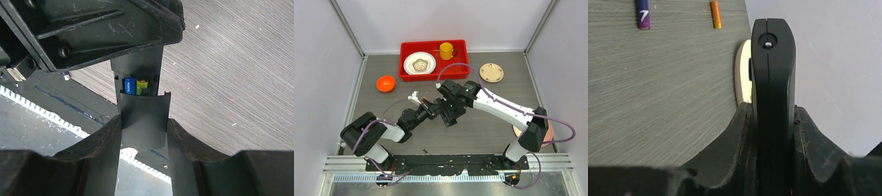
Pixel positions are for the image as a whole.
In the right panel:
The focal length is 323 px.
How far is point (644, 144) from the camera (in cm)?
28.6
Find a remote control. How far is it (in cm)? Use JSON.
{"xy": [774, 84], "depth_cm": 8.9}
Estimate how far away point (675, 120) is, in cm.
34.4
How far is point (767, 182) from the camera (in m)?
0.10
